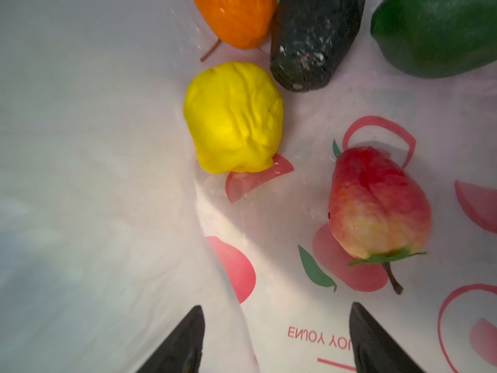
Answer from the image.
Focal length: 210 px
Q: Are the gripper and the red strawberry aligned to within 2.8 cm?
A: no
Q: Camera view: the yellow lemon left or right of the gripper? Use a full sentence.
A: To grasp the yellow lemon, the jaws have to slide left.
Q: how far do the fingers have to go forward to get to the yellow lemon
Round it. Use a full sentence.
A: In the pointing direction, the distance still to close between the jaws and the yellow lemon is 7 cm.
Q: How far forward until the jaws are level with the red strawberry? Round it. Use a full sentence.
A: Moving straight along its axis, the tool tip reaches the level of the red strawberry after 4 cm.
